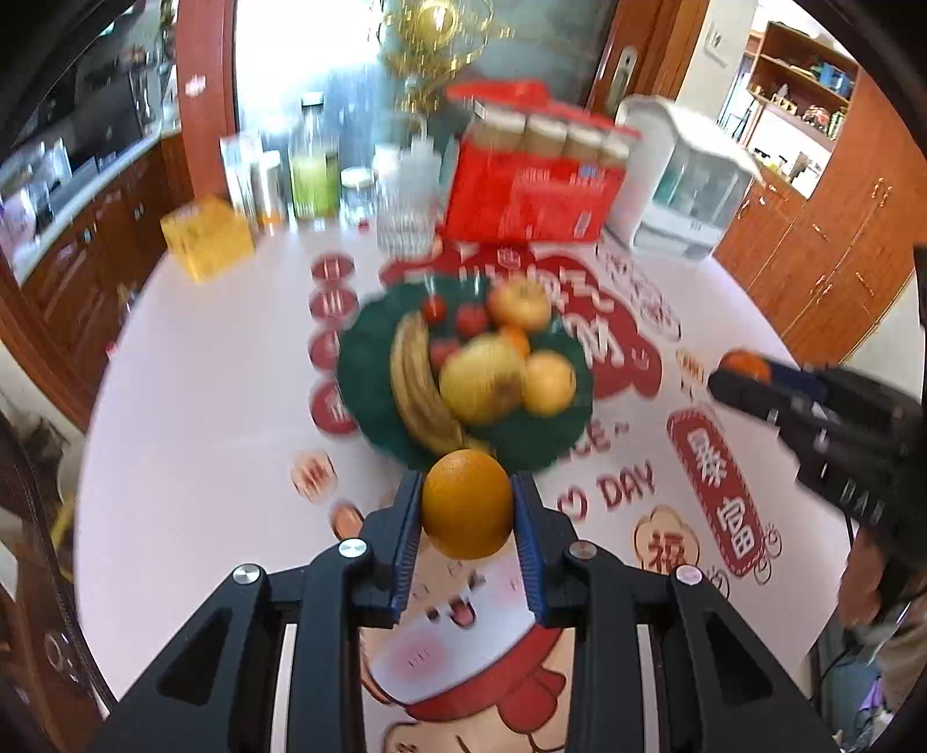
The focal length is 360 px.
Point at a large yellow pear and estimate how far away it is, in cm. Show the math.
Location: (480, 380)
Edge pixels: (449, 407), (520, 353)
Size in the image = √((520 − 449)² + (407 − 353)²) = 89 px
Physical size ≈ 6.9 cm
Depth = focal length × physical size ÷ size in the image = 360 × 6.9 ÷ 89 = 27.9 cm
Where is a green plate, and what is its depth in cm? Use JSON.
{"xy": [362, 370], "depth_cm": 30.6}
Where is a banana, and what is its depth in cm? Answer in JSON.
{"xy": [418, 384], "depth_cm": 28.3}
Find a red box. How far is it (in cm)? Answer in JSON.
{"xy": [533, 192], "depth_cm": 41.6}
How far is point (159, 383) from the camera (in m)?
0.28
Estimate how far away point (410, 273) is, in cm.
42.2
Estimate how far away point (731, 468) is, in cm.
33.3
